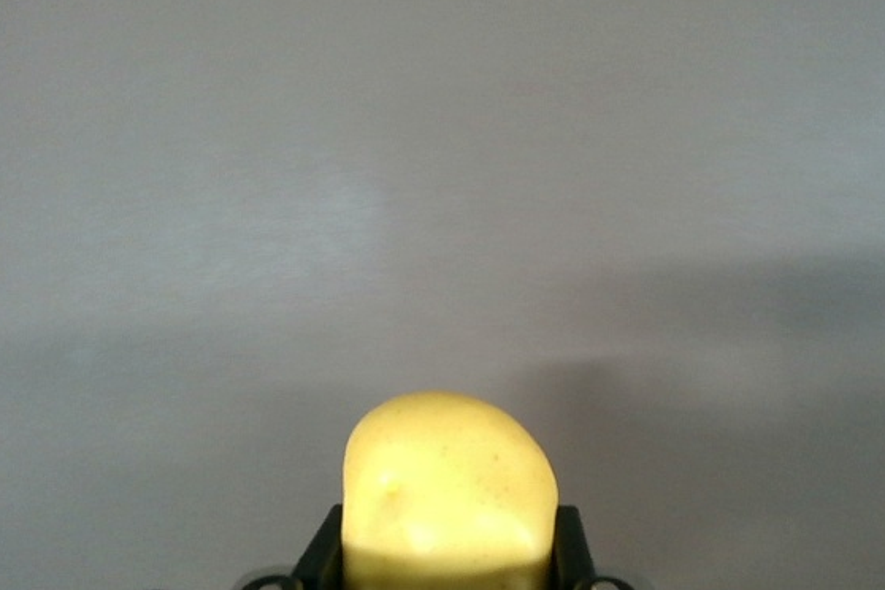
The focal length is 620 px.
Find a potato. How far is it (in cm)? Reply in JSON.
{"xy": [451, 495], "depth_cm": 13.2}
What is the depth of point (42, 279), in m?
0.26
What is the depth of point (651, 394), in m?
0.25
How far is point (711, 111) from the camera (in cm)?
23.3
